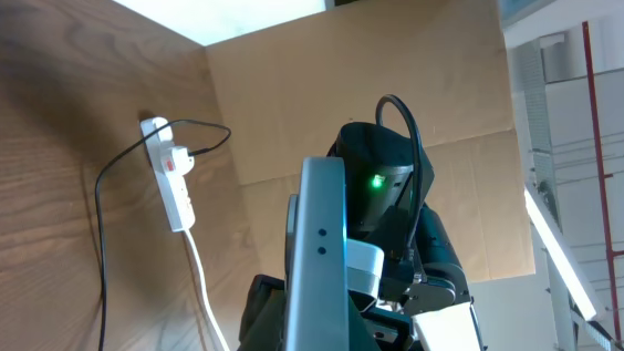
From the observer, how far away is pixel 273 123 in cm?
103.5

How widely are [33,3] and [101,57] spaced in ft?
0.374

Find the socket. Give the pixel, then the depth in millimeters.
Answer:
(173, 184), 633 millimeters

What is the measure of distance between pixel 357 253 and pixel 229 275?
2.487 feet

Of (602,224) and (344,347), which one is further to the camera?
(602,224)

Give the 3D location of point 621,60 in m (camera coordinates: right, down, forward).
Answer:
(2.517, -0.936, 2.968)

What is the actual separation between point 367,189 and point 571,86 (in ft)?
11.893

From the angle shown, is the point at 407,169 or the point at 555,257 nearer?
the point at 407,169

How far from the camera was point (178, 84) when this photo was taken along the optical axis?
0.804m

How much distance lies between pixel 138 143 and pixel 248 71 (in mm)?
500

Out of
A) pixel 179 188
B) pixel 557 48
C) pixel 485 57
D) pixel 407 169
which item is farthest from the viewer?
pixel 557 48

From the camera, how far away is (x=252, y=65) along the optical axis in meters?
1.015

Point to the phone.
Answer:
(320,274)

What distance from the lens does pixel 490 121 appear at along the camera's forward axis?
0.960 meters

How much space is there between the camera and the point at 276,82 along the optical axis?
3.327ft

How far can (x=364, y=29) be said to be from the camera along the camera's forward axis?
37.70 inches

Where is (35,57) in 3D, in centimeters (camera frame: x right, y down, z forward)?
(-32.8, -14.1, 42.1)

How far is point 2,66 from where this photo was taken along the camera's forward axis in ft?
1.232

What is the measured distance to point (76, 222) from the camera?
0.429 metres
